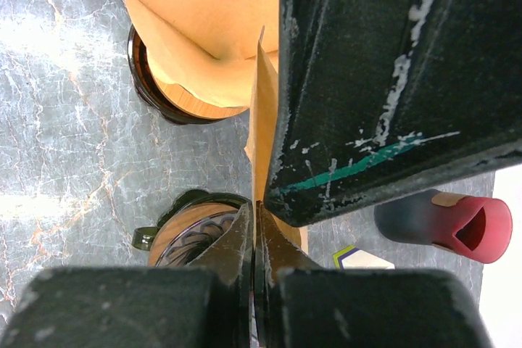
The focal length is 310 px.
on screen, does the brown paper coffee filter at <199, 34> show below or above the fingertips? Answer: above
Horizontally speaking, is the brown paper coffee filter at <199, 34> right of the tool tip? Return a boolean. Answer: false
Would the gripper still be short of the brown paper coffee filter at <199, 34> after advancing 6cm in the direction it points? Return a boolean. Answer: true
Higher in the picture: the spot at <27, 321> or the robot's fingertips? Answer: the robot's fingertips
